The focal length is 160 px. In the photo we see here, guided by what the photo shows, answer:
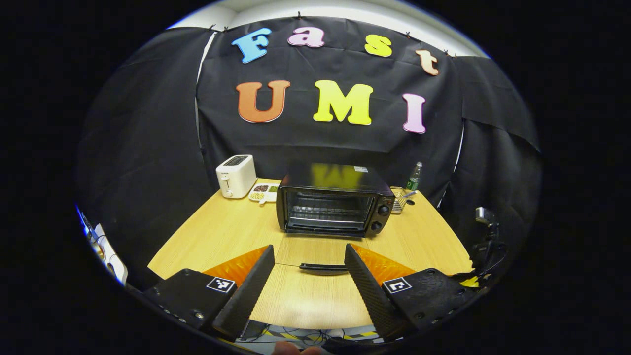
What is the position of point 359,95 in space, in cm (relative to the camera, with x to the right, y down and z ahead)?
(24.8, -53.6, 71.3)

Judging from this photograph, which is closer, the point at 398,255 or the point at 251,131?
the point at 398,255

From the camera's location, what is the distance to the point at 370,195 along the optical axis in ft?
1.272

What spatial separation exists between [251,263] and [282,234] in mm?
394

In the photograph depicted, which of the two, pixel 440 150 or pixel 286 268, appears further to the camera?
pixel 440 150

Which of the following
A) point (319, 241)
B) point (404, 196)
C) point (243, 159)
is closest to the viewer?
point (319, 241)

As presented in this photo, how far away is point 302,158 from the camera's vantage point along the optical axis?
0.853 meters

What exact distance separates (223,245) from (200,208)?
26.6 centimetres

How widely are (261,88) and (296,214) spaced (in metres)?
0.770

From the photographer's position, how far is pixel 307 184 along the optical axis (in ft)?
1.352

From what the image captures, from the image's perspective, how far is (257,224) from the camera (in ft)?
1.663

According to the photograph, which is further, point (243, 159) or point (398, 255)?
point (243, 159)

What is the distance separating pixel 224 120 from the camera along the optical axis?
727mm

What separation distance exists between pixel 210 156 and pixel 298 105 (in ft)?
2.053

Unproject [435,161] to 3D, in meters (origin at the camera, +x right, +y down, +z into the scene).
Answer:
(0.760, -0.150, 0.764)

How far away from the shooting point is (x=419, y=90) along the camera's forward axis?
2.021 ft

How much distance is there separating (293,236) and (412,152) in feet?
2.699

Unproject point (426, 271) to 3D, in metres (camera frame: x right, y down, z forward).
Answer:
(0.074, 0.066, 0.067)

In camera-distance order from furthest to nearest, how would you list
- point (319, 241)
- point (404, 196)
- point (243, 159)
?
point (243, 159) > point (404, 196) > point (319, 241)

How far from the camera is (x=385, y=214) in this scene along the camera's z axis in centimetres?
39.5

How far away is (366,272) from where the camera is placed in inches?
3.54

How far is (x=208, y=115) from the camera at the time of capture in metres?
0.681

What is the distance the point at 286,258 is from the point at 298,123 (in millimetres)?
718
